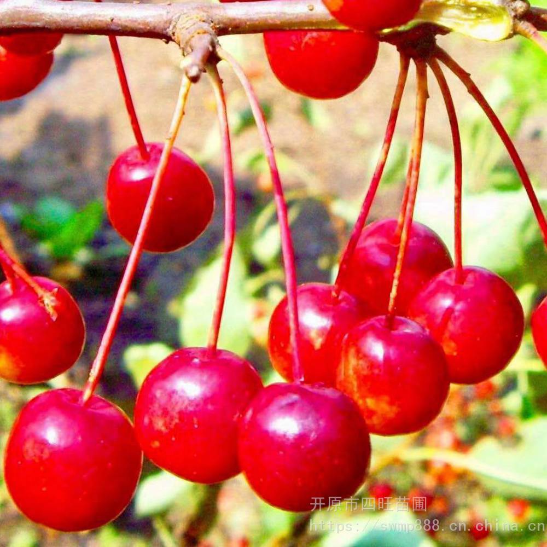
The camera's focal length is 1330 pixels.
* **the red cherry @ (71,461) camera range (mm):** 150
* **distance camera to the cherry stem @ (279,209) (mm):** 150
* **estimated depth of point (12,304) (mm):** 168
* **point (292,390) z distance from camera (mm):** 146
